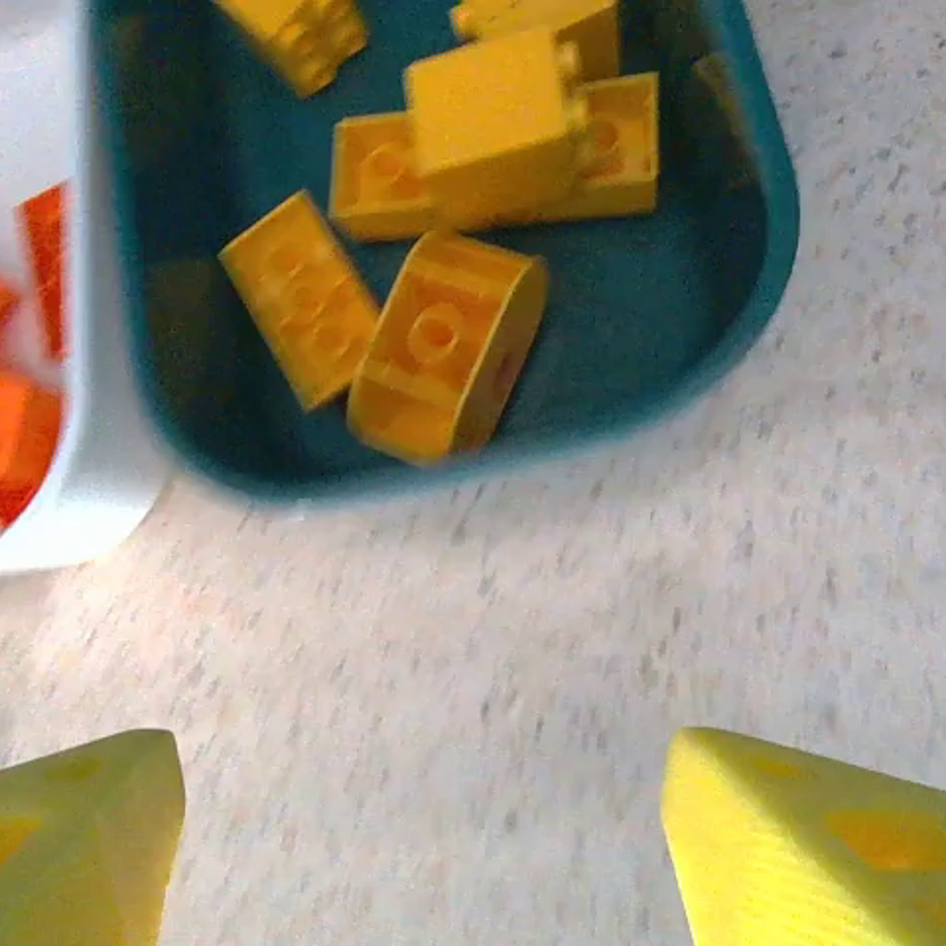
tool tip to the teal container at [623, 424], distance please
I need it in meters. Digits only.
0.095
